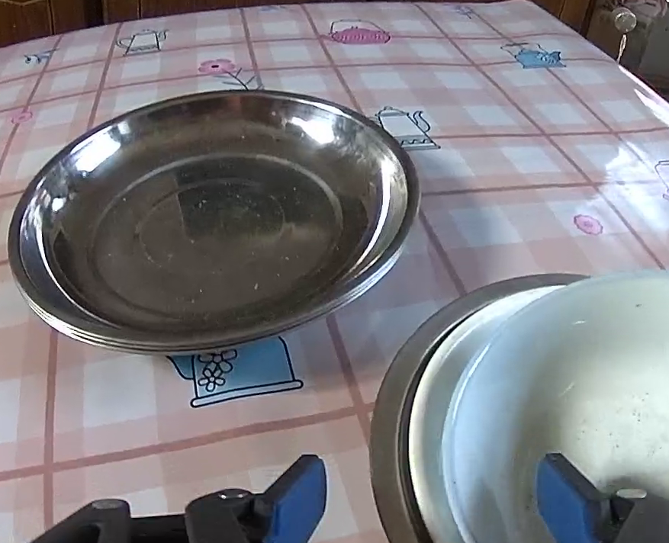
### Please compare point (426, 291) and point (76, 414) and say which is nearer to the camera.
point (76, 414)

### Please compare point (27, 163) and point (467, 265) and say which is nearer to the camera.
point (467, 265)

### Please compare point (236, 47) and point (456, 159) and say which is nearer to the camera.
point (456, 159)

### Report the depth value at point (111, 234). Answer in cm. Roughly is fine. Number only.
30

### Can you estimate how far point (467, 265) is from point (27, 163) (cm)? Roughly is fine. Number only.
31

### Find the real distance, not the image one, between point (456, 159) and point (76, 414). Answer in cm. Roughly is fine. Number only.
28

